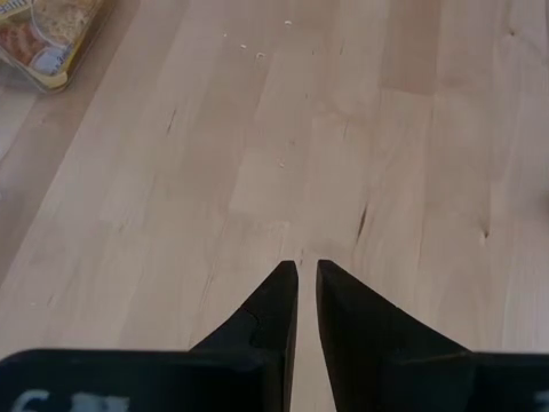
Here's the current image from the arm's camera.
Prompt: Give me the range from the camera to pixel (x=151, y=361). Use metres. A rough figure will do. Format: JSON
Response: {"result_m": 0.03}

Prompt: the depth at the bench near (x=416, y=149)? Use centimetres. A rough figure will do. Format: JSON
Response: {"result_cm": 29}

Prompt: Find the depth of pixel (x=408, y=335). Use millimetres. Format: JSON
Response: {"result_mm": 63}

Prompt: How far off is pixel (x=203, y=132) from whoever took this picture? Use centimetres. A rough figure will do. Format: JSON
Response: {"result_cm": 30}

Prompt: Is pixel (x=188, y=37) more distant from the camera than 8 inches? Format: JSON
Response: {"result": true}

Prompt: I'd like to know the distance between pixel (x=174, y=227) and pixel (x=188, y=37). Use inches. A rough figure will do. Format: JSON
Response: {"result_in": 7}

